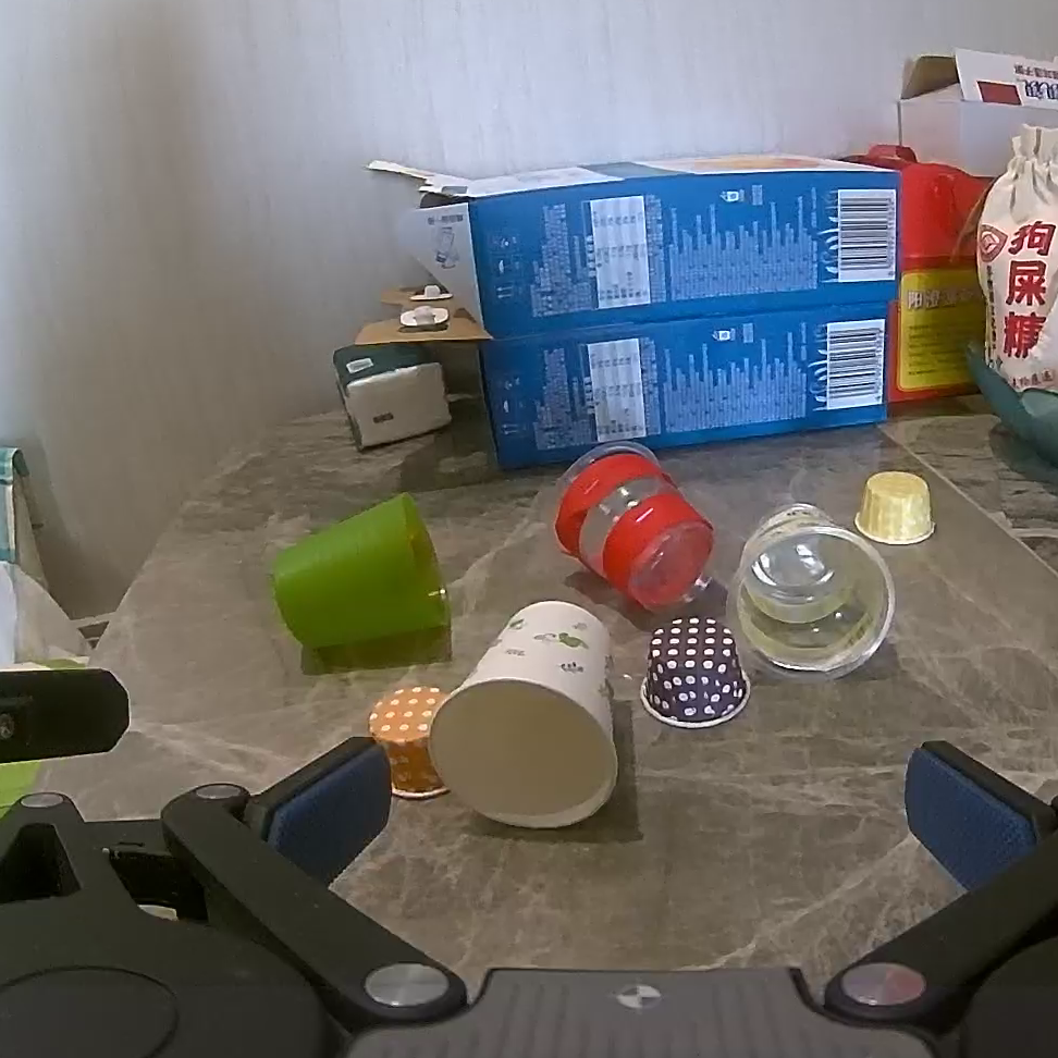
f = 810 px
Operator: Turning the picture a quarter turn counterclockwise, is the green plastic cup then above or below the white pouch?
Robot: Below
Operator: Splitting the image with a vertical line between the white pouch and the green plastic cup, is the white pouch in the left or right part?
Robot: Right
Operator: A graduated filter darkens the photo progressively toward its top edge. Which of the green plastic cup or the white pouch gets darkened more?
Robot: The white pouch
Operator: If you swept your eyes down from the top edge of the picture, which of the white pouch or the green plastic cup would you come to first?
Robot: The white pouch
